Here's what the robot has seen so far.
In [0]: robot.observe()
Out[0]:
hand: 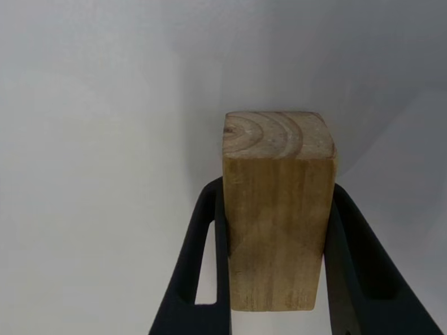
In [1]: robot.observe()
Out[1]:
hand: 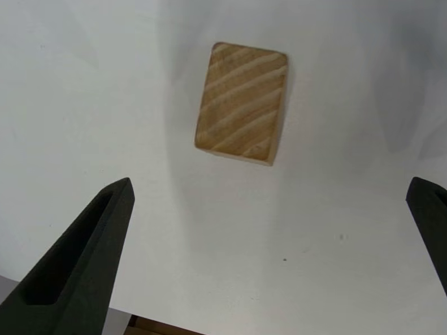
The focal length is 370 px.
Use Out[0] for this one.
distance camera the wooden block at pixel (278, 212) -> 10.1 centimetres
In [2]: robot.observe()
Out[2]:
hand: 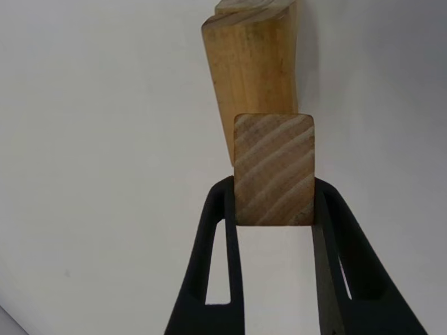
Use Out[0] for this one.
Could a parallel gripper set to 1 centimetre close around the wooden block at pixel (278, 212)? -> No
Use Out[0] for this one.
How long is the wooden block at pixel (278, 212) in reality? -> 6.5 centimetres
